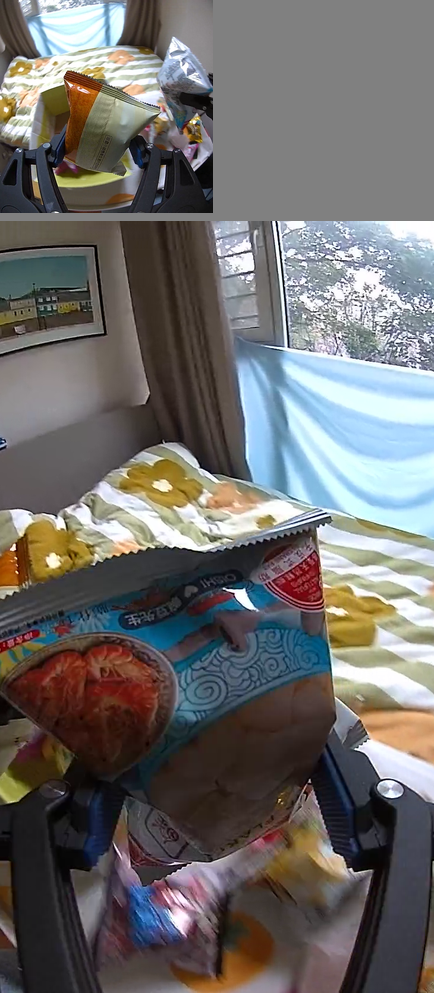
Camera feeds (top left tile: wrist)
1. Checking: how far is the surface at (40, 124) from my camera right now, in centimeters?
About 27.2 centimeters.
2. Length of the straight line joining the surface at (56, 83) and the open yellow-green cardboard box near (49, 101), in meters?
About 0.512 meters.
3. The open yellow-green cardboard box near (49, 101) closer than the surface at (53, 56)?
Yes.
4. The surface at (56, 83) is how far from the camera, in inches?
About 30.4 inches.
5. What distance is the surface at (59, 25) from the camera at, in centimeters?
About 90.8 centimeters.
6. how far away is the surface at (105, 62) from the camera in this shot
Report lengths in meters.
About 0.917 meters.
